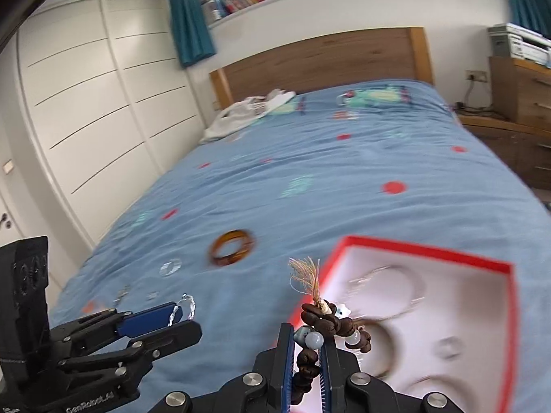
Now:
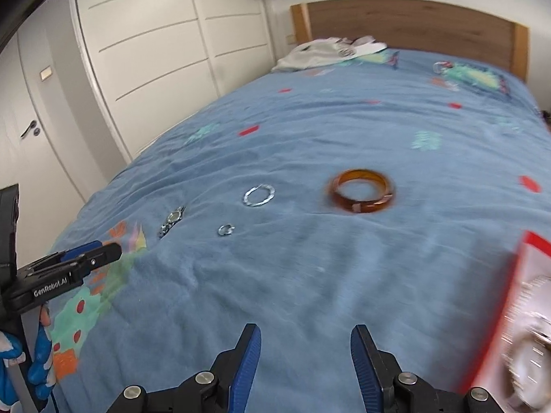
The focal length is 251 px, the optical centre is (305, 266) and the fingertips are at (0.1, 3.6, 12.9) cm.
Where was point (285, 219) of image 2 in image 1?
[183, 281]
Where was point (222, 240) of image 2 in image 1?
[149, 303]
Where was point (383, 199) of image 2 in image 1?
[242, 250]
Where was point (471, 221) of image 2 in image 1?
[313, 245]
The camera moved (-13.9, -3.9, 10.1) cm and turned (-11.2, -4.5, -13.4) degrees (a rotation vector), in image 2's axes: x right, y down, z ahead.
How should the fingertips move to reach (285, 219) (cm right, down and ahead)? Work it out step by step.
In image 1: (183, 281)
Lens distortion: too large to triangulate
Estimated depth ≈ 27.7 cm
Right of the camera = (x - centre x) × depth / focal length = (285 - 305) × 27.7 / 251 = -2.2 cm
Down from the camera = (y - centre y) × depth / focal length = (219 - 266) × 27.7 / 251 = -5.2 cm
From the fingertips = (right, down, depth) - fingertips = (-2.2, -5.2, 27.7) - (0.1, 3.6, 12.9) = (-2.3, -8.8, 14.8) cm
Between the fingers? no
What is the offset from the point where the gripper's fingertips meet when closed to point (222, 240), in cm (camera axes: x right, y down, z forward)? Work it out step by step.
In image 1: (149, 303)
Lens distortion: too large to triangulate
Estimated depth ≈ 27.9 cm
Right of the camera ≈ -9.7 cm
Down from the camera ≈ -3.0 cm
From the fingertips = (right, down, depth) - fingertips = (-9.7, -3.0, 27.9) - (0.1, 3.6, 12.9) = (-9.8, -6.6, 15.0) cm
Between the fingers? no
